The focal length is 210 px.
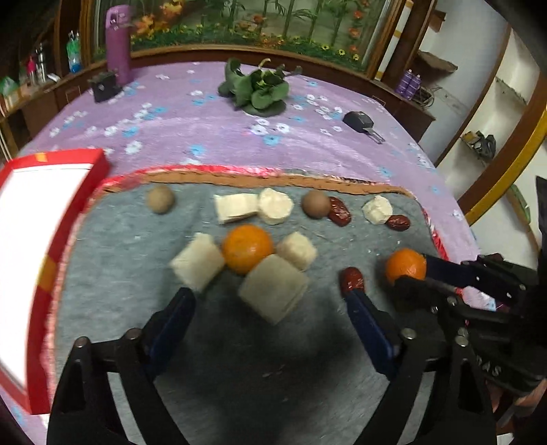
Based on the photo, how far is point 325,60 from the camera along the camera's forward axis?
36.45 inches

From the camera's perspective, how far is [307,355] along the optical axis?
0.396ft

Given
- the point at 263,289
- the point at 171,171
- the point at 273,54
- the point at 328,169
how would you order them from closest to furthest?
the point at 263,289 < the point at 171,171 < the point at 328,169 < the point at 273,54

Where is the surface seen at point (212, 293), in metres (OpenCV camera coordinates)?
(-0.039, 0.041, 0.131)

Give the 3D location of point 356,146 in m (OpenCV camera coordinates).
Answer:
(0.133, -0.132, 0.290)

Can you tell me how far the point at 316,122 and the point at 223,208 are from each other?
0.838 feet

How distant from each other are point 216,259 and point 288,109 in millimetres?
304

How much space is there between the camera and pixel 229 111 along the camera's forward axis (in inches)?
10.88

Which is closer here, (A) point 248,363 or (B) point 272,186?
(A) point 248,363

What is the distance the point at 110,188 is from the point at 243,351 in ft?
0.59

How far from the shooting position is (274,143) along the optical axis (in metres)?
0.24

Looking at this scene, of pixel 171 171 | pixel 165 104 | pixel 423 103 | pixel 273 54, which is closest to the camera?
pixel 171 171

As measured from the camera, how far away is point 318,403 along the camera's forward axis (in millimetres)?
102

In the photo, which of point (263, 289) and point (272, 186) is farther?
point (272, 186)

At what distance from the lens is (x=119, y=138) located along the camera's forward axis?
0.21 m

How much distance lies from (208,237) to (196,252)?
1.2cm

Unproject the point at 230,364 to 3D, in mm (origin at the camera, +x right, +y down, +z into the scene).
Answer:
(-25, 80, 108)

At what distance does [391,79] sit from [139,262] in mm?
1687

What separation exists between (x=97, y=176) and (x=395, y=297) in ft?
1.01

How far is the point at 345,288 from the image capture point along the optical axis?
0.472 feet

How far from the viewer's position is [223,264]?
4.99 inches

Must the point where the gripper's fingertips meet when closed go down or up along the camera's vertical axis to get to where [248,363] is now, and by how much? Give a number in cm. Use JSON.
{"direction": "down", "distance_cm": 4.6}

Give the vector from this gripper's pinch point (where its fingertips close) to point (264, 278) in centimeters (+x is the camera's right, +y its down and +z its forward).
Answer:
(-0.3, -1.0, -2.1)

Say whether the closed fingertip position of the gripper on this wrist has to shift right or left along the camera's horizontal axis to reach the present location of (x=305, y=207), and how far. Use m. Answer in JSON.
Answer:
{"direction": "right", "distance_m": 0.029}

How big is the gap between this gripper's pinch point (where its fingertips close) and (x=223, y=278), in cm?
3.4

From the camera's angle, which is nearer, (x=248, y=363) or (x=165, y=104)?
(x=248, y=363)

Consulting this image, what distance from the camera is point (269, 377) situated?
0.355ft
